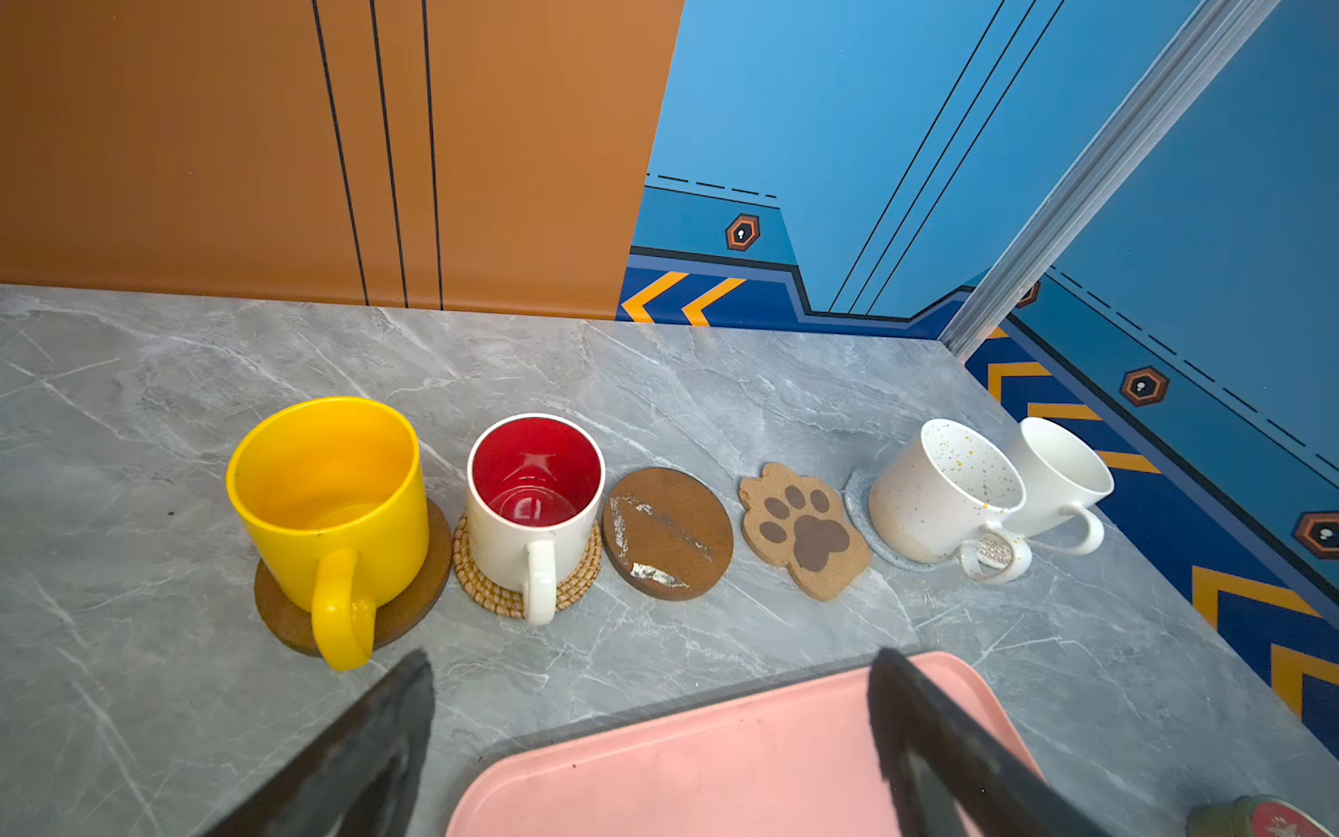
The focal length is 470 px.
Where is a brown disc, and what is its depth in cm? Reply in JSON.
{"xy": [413, 593], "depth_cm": 29.7}
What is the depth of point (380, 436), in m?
0.27
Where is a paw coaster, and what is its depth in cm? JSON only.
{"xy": [804, 532], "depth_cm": 41.7}
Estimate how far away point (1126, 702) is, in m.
0.40
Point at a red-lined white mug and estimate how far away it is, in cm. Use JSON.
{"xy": [535, 499], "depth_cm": 34.8}
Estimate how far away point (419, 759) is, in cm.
8.8
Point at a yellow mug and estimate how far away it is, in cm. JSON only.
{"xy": [330, 492], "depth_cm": 28.8}
